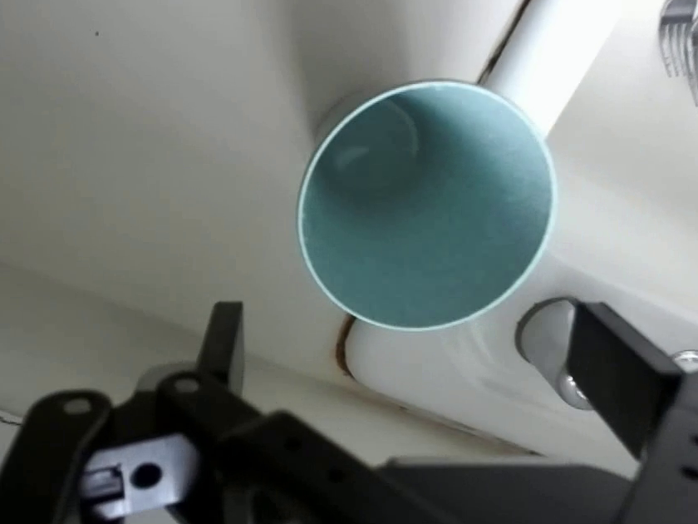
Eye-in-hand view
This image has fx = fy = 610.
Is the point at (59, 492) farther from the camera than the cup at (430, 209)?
nope
